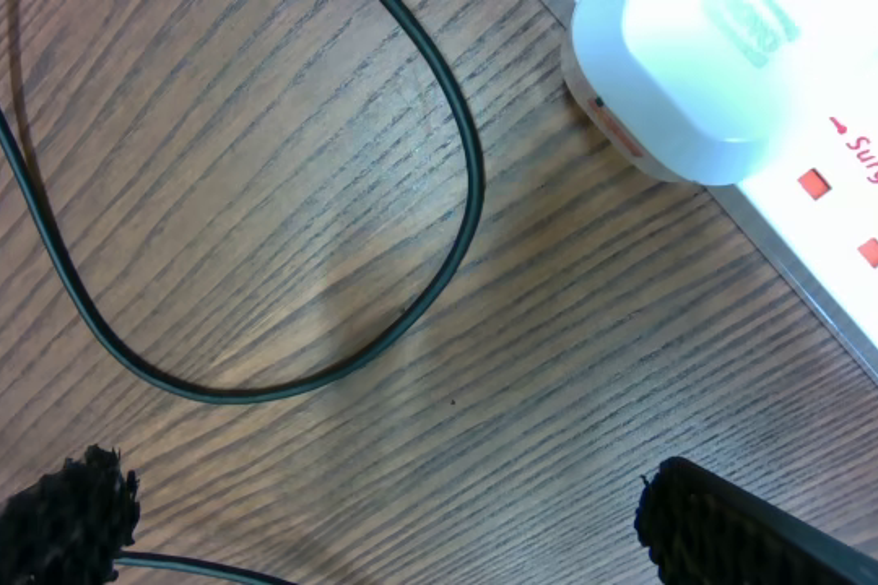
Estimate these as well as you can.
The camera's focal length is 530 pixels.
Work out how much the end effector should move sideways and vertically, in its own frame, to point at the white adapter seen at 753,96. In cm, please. It's 6.4 centimetres to the right and 6.4 centimetres up.
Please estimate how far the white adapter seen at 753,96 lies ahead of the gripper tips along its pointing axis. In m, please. The white adapter seen at 753,96 is 0.029 metres ahead.
